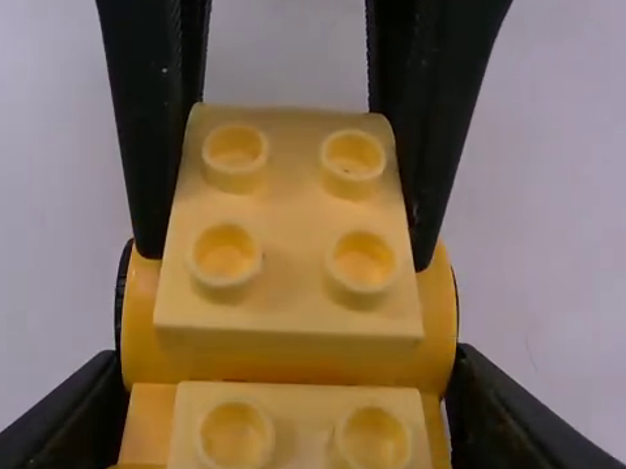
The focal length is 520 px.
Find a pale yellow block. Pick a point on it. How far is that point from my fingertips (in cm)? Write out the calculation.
Where the fingertips would meet: at (283, 379), depth ≈ 9.5 cm
Pale yellow block: at (247, 440), depth ≈ 5.9 cm
Forward = object depth - fingertip depth = 5.9 - 9.5 = -3.6 cm
Right of the fingertips ≈ -0.4 cm
Down from the fingertips ≈ -0.6 cm
Straight-line distance = sqrt(forward^2 + right^2 + down^2) = sqrt((-3.6)^2 + (-0.4)^2 + (-0.6)^2) = 3.7 cm
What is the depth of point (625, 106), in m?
0.180
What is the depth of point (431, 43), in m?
0.066
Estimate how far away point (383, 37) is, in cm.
9.5
